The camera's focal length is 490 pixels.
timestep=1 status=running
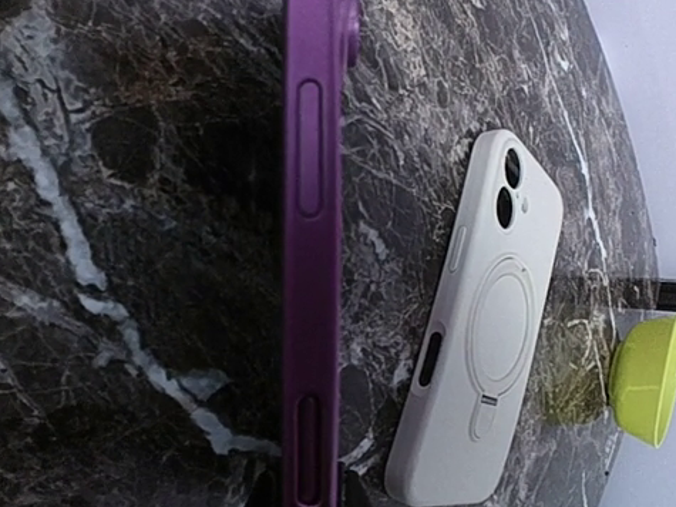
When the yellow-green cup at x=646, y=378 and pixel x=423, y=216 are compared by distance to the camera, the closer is pixel x=423, y=216.
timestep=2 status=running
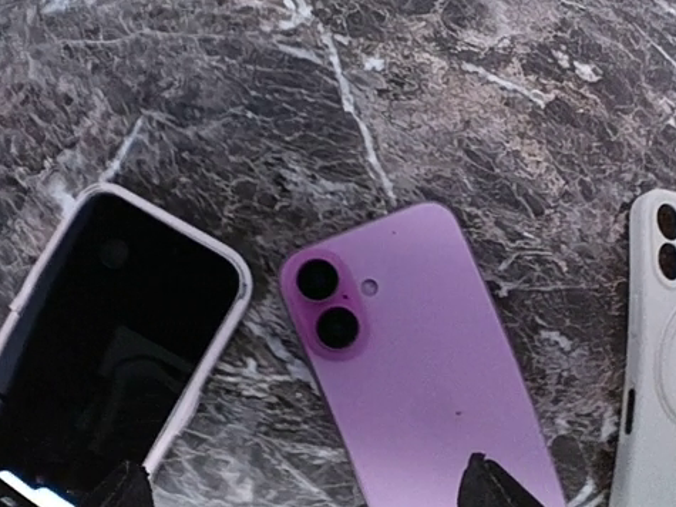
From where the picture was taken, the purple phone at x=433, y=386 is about 16.6cm away.
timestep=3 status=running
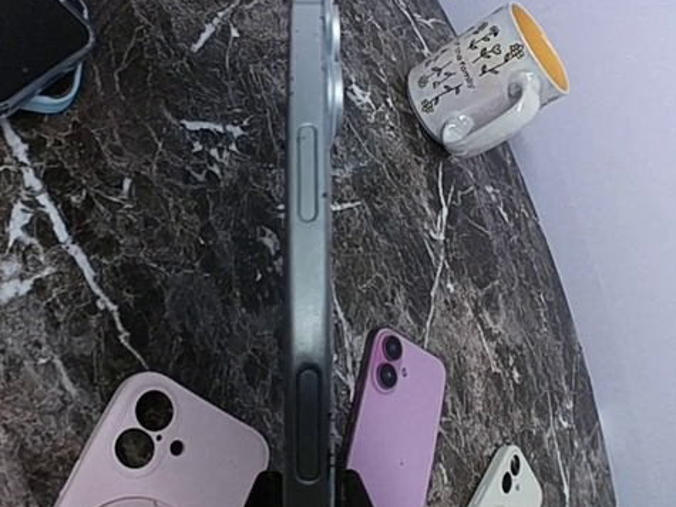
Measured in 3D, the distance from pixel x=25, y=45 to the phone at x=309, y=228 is 18.3cm.
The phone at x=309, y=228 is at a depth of 7.6cm.
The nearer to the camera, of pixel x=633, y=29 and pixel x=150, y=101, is pixel x=150, y=101.
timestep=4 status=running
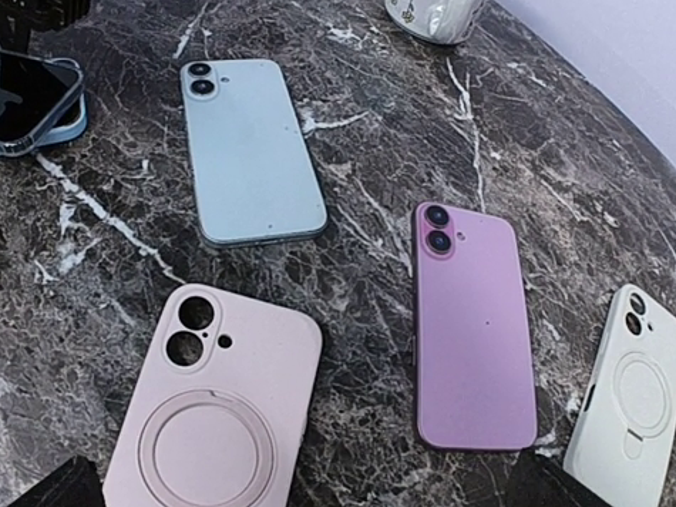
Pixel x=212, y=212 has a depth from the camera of 25.2cm.
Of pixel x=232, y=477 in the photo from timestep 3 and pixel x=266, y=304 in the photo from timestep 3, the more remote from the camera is pixel x=266, y=304 in the photo from timestep 3.
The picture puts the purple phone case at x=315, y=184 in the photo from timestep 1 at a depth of 6.2cm.
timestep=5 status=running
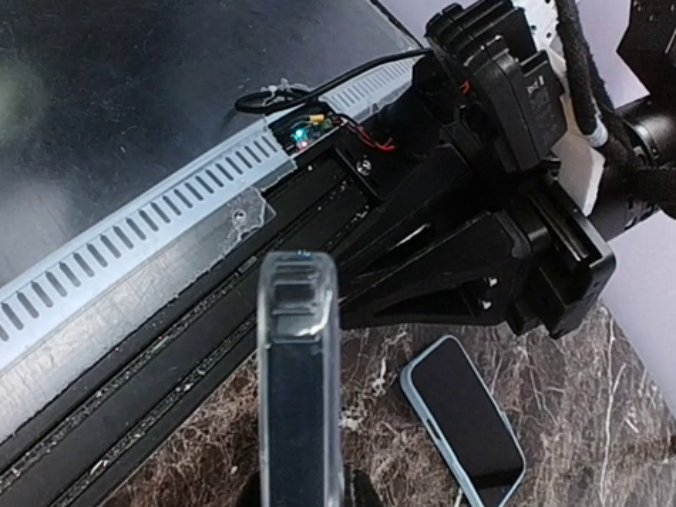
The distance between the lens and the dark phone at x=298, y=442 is 6.1cm.
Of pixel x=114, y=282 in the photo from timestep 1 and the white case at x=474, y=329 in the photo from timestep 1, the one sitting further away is the white case at x=474, y=329 in the photo from timestep 1.
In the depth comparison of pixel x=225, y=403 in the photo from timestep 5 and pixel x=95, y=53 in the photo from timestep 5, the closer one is pixel x=225, y=403 in the photo from timestep 5.
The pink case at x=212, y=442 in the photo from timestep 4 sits 18.9cm from the camera.
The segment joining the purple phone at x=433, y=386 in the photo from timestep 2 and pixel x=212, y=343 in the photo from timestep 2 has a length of 7.8cm.
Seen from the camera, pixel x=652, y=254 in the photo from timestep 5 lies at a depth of 60.7cm.
